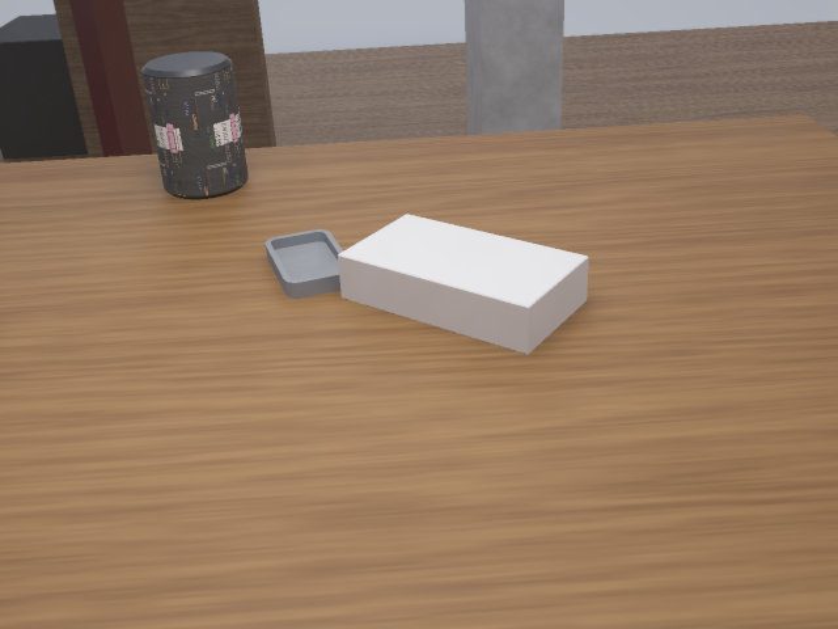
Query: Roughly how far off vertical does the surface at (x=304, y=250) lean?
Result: about 89°
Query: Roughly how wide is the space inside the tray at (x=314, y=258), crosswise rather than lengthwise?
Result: about 4 centimeters
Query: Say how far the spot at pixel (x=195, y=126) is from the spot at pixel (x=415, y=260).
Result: about 27 centimeters
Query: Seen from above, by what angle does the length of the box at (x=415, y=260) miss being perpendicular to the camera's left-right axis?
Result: about 53°
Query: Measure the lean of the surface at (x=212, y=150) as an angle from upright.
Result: about 0°
